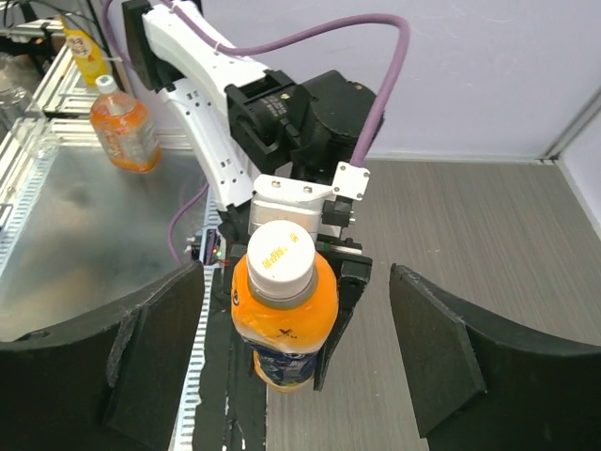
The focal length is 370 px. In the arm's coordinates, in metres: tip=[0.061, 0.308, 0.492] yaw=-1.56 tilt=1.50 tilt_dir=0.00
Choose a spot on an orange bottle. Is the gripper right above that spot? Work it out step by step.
Orange bottle: pixel (285, 290)
Going straight down, the gripper lands at: (293, 283)
Offset right in the picture ≈ -0.003 m
Offset up in the picture ≈ -0.001 m
Picture right, in the arm's axes = (cos(yaw), sin(yaw)) = (cos(-1.56), sin(-1.56)) = (0.011, -1.000)
Picture up, in the arm's axes = (-sin(yaw), cos(yaw)) = (1.000, 0.011)
Move = offset right × picture right + offset up × picture up = -0.003 × (0.011, -1.000) + (-0.001) × (1.000, 0.011) = (-0.001, 0.003) m
Target = tip + move = (0.061, 0.308) + (-0.001, 0.003) = (0.060, 0.311) m
Length of the move = √((-0.001)² + 0.003²) = 0.003 m
Lined up (within 0.02 m)? 0.003 < 0.02, so yes
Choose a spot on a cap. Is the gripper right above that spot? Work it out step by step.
Cap: pixel (280, 253)
Going straight down, the gripper lands at: (293, 283)
Offset right in the picture ≈ -0.006 m
Offset up in the picture ≈ 0.011 m
Picture right, in the arm's axes = (cos(yaw), sin(yaw)) = (cos(-1.56), sin(-1.56)) = (0.011, -1.000)
Picture up, in the arm's axes = (-sin(yaw), cos(yaw)) = (1.000, 0.011)
Move = offset right × picture right + offset up × picture up = -0.006 × (0.011, -1.000) + 0.011 × (1.000, 0.011) = (0.011, 0.006) m
Target = tip + move = (0.061, 0.308) + (0.011, 0.006) = (0.072, 0.314) m
Length of the move = √(0.011² + 0.006²) = 0.013 m
Lined up (within 0.02 m)? 0.013 < 0.02, so yes
